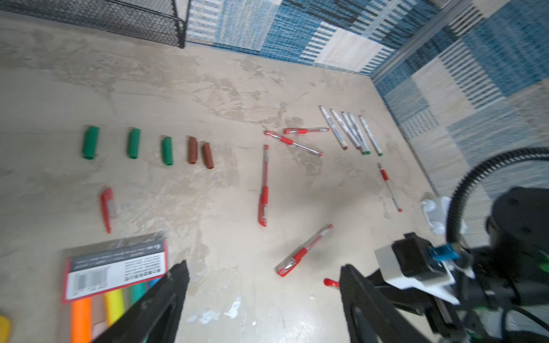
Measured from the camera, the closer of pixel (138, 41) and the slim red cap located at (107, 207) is the slim red cap located at (107, 207).
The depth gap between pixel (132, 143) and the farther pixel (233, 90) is 13.6 cm.
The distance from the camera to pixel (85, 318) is 18.7 cm.
